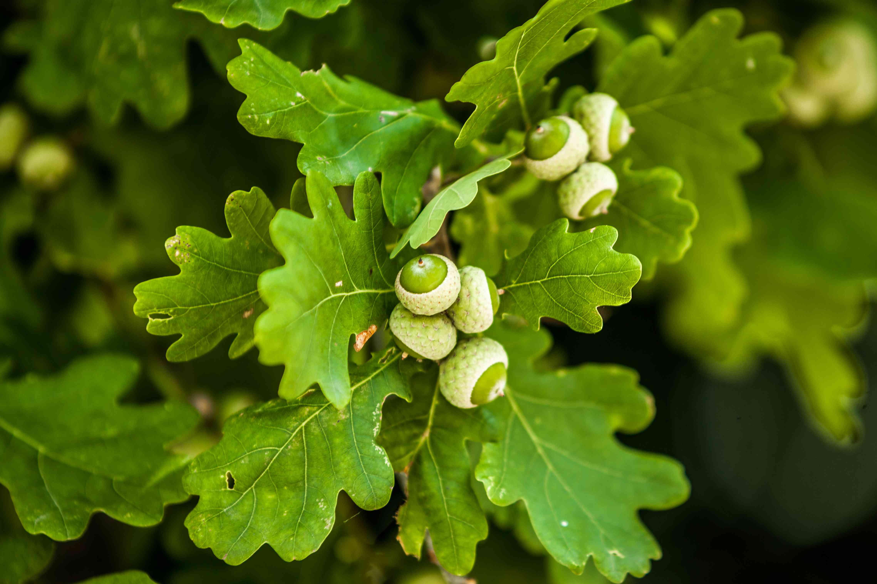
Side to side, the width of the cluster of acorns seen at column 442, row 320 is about 2.2 cm.
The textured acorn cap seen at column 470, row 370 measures 1.6 cm across.
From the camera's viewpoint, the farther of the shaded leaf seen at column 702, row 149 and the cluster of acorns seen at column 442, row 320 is the shaded leaf.
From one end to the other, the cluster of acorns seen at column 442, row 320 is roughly 3.3 cm.
